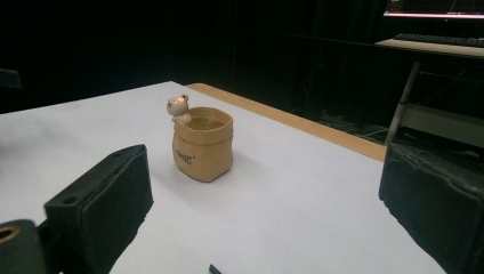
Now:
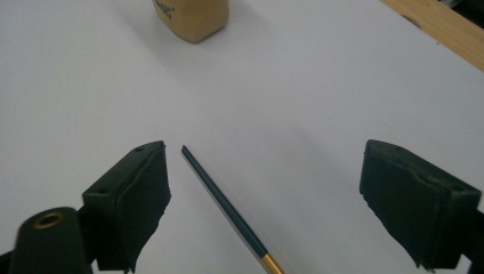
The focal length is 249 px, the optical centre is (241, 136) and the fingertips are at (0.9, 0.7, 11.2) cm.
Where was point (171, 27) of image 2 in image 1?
[188, 173]
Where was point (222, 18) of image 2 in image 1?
[228, 163]
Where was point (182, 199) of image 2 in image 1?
out of view
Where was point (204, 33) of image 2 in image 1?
[215, 174]
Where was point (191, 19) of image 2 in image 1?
[206, 164]
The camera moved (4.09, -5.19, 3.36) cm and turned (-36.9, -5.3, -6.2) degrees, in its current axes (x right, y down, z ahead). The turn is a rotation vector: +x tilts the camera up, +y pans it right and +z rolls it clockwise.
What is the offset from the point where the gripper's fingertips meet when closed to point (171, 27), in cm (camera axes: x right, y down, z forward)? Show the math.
In image 1: (188, 173)
Lens distortion: small
Corrected for the turn = (188, 173) rotated by (36.9, 5.3, 6.2) degrees = (213, -4)
Parallax in x = 213 - 171 = 42 px
Pixels from centre = 213 - 241 = -28 px
Depth = (focal length * move right - pixels from centre * move ahead) / parallax = (249 * 4.09 - (-28) * 3.36) / 42 = (1018.41 - (-94.08)) / 42 = 1112.49 / 42 = 26.5 cm
Right of the camera = (x - centre x) * depth / focal length = (171 - 241) * 26.5 / 249 = -7.4 cm
Down from the camera = (y - centre y) * depth / focal length = (27 - 136) * 26.5 / 249 = -11.6 cm
From the fingertips = (right, down, depth) - fingertips = (-7.4, -11.6, 26.5) - (0.9, 0.7, 11.2) = (-8.3, -12.3, 15.3) cm
Would the fingertips close on that exact spot? no
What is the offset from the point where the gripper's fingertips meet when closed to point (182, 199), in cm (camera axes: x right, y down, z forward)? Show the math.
In image 1: out of view, so can't triangulate
Estimated depth ~ 19.9 cm
Right of the camera = (x - centre x) * depth / focal length = (182 - 241) * 19.9 / 249 = -4.7 cm
Down from the camera = (y - centre y) * depth / focal length = (199 - 136) * 19.9 / 249 = 5.0 cm
From the fingertips = (right, down, depth) - fingertips = (-4.7, 5.0, 19.9) - (0.9, 0.7, 11.2) = (-5.6, 4.3, 8.7) cm
Would the fingertips close on that exact spot? no
